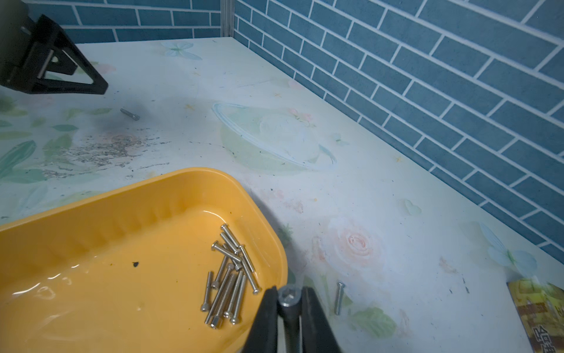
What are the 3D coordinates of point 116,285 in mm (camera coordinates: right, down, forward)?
(-165, 93, 193)

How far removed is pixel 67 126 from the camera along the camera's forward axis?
0.297 metres

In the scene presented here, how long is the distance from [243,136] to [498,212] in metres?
0.576

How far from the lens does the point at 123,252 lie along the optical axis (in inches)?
8.38

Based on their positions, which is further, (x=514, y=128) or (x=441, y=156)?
(x=441, y=156)

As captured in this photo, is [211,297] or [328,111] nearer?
[211,297]

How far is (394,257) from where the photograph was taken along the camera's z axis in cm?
29.9

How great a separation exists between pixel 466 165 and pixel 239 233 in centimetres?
51.0

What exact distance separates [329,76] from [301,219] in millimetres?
437

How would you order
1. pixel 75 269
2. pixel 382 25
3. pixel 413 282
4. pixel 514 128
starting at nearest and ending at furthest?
pixel 75 269
pixel 413 282
pixel 514 128
pixel 382 25

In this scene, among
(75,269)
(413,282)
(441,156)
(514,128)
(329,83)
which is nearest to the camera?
(75,269)

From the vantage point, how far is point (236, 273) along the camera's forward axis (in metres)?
0.227

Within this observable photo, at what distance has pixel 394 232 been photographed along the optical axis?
0.330 meters

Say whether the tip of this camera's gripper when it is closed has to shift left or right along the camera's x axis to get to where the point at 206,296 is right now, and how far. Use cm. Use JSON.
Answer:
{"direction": "left", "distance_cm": 8.2}

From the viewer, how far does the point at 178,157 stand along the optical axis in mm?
313

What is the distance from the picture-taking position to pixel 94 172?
0.864ft

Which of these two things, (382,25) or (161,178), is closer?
(161,178)

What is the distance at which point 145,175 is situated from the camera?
0.917 feet

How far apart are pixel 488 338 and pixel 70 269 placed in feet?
1.618

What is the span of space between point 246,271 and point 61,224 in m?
0.171

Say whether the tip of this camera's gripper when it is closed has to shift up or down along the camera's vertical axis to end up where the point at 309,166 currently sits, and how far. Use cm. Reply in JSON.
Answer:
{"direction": "up", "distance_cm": 7.9}

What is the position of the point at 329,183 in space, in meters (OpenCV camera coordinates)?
(0.082, 0.001, 0.364)

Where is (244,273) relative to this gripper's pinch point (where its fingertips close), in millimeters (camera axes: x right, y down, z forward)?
(-47, 46, 134)

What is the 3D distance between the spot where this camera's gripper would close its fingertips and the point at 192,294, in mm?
157

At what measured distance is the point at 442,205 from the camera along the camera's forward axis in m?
0.412

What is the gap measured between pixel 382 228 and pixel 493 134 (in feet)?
1.008

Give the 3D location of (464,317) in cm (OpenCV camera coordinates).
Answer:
(24.5, 17.0, 26.8)
